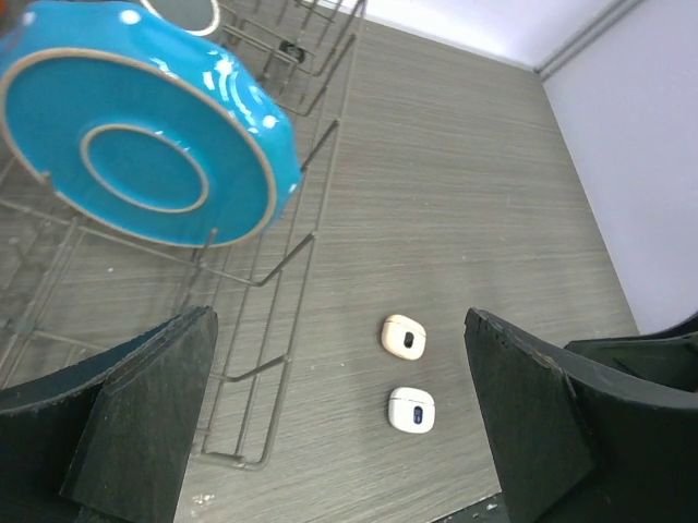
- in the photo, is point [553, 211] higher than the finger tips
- Yes.
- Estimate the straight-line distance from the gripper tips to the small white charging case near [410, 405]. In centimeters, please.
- About 32.9 cm from the small white charging case near [410, 405].
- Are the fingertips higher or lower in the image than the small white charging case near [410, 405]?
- The fingertips are higher in the image.
